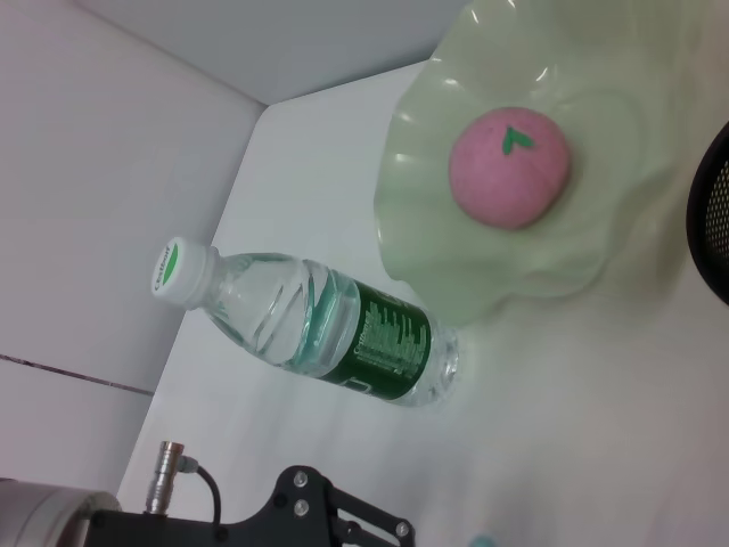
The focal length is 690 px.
Operator: Moving the pale green fruit plate seen at [598, 65] away from the photo's centre by pulling: which side is the puller on, left or right?
A: left
B: right
Robot: B
Operator: Suppose the lens faces north horizontally: is the pale green fruit plate seen at [598, 65] more to the west or east of the image centre?
A: west
B: east
Robot: B
